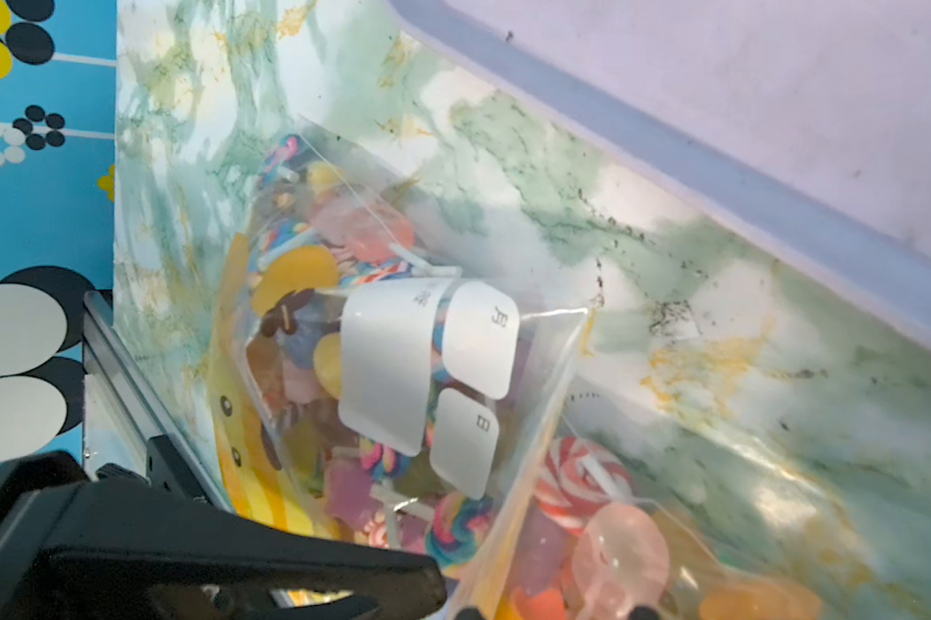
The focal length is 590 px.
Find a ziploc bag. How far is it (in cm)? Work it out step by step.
Location: (401, 368)
Opposite edges: (307, 516), (447, 258)
Apparent size = √((447 - 307)² + (516 - 258)²) = 294 px
Actual size ≈ 8.6 cm
Depth = focal length × actual size / apparent size = 590 × 8.6 / 294 = 17.3 cm
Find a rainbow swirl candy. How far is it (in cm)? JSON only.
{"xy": [461, 526], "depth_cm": 15.6}
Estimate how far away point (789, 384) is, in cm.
12.4
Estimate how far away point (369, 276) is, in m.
0.177
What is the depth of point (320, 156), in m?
0.229
